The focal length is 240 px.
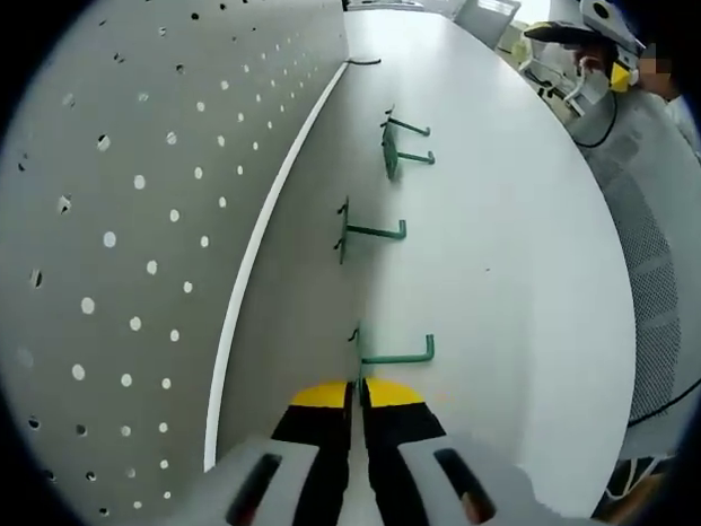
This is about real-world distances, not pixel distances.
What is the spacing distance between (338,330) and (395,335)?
1.31 inches

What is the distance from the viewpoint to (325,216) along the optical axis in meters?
0.17

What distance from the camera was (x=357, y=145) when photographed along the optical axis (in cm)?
19.8

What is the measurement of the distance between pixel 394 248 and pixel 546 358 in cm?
13.0

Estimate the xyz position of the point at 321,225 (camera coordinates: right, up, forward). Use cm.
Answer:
(-2.1, 2.6, 16.5)

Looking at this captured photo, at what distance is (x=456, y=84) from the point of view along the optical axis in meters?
0.25

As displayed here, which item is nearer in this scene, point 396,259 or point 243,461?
point 243,461

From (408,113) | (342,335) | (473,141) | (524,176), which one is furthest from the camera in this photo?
(408,113)

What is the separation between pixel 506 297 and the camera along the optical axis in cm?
12.9

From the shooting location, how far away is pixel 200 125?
8.8 centimetres

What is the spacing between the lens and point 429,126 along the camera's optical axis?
20.3 cm

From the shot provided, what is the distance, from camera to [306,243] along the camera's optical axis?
160 mm

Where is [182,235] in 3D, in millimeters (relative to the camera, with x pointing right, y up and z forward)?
(-81, 14, 94)

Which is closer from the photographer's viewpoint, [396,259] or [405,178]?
[396,259]

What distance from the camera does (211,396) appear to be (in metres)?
0.12

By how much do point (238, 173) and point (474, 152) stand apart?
0.646ft

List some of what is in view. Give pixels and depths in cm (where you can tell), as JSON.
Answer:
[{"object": "grey perforated pegboard", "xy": [136, 219]}, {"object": "white table", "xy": [520, 275], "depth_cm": 13.3}]

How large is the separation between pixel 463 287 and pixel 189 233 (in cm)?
15.7
